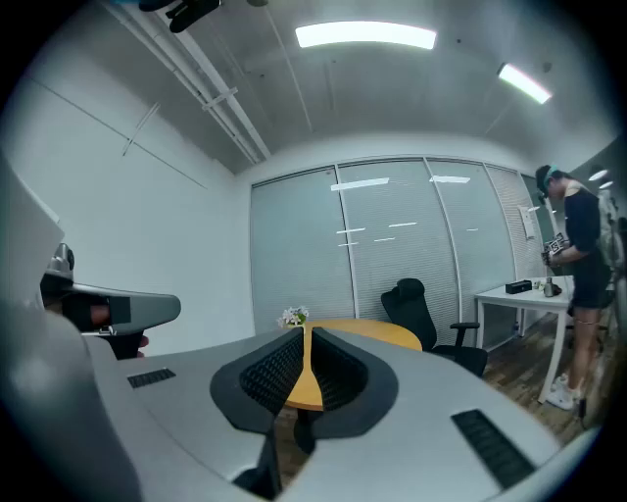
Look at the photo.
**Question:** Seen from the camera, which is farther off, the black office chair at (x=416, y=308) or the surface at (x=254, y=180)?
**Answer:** The surface at (x=254, y=180) is further away.

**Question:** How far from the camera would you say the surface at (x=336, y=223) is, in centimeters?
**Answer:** Approximately 142.9 centimeters.

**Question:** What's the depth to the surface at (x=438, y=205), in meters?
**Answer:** Around 1.250 meters.

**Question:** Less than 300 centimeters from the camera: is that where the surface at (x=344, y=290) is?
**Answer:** yes

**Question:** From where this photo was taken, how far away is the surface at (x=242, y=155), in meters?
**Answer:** 1.767 meters from the camera.

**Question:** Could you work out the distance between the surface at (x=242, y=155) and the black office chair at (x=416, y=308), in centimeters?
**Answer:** Around 272.7 centimeters, point to point.

